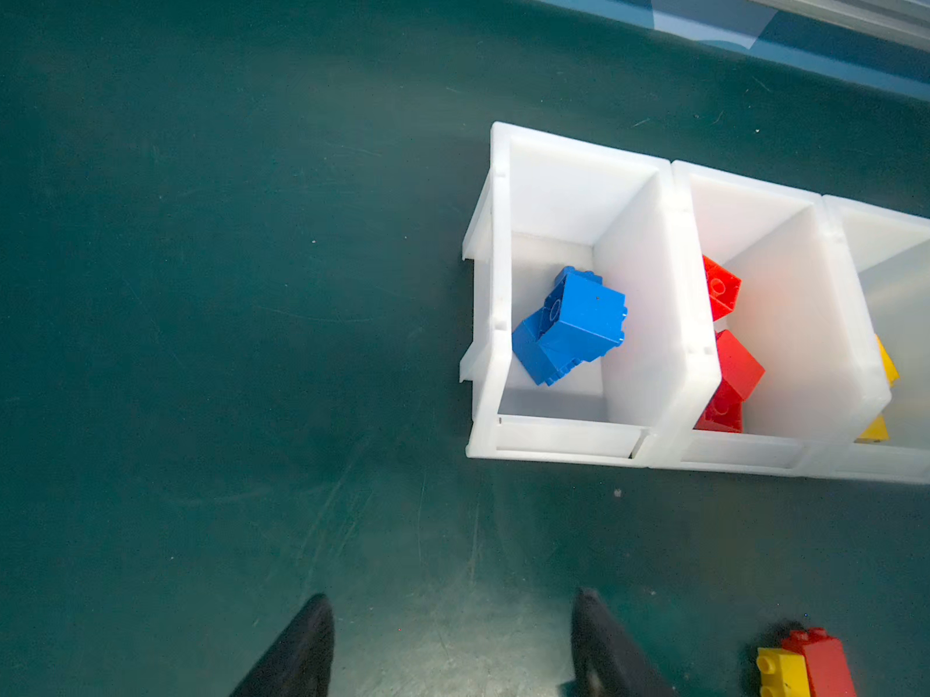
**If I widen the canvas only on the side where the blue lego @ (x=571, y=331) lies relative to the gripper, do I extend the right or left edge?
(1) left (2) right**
2

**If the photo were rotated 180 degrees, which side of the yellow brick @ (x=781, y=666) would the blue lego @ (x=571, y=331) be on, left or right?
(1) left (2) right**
2

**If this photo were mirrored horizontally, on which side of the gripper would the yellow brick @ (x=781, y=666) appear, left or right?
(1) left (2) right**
1

